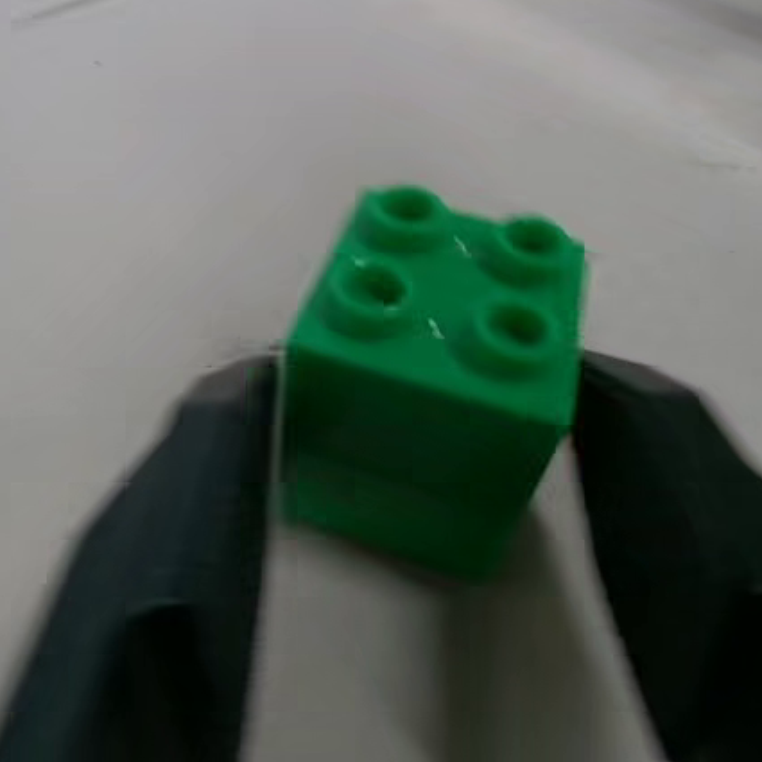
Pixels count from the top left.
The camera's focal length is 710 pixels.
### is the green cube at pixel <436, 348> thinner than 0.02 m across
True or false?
False

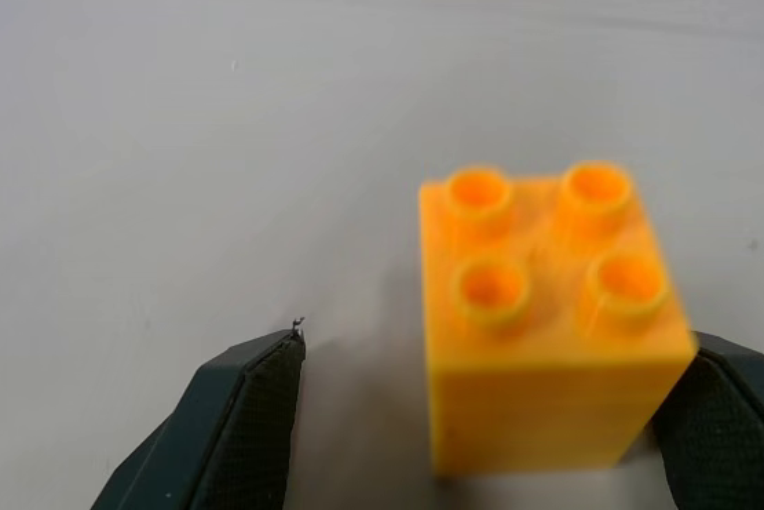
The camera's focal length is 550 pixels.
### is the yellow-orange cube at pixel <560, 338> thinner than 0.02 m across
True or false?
False

